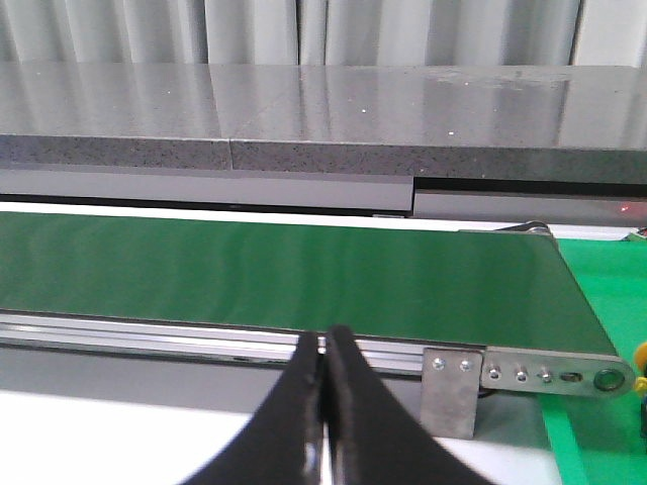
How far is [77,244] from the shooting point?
1.376 feet

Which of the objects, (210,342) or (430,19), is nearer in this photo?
(210,342)

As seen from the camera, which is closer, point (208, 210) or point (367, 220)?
point (367, 220)

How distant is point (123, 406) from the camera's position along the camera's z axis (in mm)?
355

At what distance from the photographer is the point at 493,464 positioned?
30.7 centimetres

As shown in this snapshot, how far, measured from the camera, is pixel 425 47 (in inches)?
43.47

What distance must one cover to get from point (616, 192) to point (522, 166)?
0.122 meters

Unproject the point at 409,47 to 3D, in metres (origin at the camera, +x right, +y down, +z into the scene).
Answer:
(0.199, -0.405, 1.109)

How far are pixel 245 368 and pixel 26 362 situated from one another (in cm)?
17.6

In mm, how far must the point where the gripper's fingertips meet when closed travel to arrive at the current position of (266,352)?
210

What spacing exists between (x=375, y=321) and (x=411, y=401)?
78 millimetres

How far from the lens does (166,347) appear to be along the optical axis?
32.8 cm

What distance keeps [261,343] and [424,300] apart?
0.368ft

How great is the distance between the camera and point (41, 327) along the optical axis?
338 millimetres

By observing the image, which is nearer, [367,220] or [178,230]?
[178,230]

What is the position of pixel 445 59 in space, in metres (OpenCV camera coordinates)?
(0.279, -0.383, 1.116)

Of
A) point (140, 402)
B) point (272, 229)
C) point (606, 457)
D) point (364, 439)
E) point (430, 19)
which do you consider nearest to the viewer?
point (364, 439)

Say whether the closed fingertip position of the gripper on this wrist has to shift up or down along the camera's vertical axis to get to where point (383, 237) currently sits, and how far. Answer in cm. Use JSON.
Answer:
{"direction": "up", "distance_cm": 2.6}

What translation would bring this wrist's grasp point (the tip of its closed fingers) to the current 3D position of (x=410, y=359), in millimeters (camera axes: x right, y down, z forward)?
(53, 47, 190)

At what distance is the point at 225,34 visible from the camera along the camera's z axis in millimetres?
1155

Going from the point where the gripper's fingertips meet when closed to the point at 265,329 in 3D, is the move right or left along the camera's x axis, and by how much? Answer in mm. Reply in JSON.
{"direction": "left", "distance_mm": 38}

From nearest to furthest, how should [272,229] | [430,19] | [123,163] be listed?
[272,229], [123,163], [430,19]

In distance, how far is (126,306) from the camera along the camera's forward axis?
338mm

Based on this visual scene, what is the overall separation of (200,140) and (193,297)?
30.2 centimetres

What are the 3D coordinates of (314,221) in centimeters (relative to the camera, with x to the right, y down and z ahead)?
(-0.7, -1.1, 60.5)

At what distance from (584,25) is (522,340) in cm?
96.4

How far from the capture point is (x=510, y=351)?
28.9 cm
